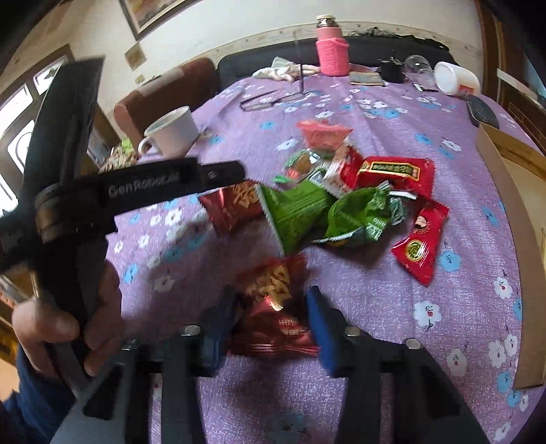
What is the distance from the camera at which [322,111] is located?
0.28 meters

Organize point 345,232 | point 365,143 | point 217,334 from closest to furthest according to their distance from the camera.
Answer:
point 217,334, point 345,232, point 365,143

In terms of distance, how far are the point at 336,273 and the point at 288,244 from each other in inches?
1.50

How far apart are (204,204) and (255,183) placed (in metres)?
0.04

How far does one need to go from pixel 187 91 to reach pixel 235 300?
1665mm

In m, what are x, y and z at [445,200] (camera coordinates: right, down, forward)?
(0.156, -0.031, 0.137)

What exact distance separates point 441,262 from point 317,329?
0.10m

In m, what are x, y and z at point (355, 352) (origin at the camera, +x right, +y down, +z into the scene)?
(0.032, 0.043, 0.064)

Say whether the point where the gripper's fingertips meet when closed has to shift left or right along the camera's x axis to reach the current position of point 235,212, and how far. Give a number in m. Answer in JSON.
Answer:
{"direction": "left", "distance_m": 0.028}

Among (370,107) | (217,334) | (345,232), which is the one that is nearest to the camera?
(217,334)

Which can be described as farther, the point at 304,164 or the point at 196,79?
the point at 196,79

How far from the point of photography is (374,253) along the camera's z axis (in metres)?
0.13

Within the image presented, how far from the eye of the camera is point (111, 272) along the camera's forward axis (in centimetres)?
10.0

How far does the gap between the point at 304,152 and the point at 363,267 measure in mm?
114

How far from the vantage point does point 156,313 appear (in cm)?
14.5

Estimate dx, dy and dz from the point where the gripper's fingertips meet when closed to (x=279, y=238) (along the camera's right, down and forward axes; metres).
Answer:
(0.005, -0.035, 0.007)

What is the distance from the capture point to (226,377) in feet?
0.35

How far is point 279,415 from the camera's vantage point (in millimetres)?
86

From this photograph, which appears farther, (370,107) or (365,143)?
(370,107)

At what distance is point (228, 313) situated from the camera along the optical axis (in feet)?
0.31

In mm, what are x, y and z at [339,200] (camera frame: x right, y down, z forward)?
(44, -22, 128)

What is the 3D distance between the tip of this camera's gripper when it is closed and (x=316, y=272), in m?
0.03

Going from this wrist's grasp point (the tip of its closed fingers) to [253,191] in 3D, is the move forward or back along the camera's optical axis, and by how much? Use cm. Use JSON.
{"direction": "forward", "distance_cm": 3.5}

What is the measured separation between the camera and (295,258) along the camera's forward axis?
0.404 ft

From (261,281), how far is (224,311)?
28mm

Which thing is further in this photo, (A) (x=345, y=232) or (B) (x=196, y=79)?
(B) (x=196, y=79)

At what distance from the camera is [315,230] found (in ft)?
0.51
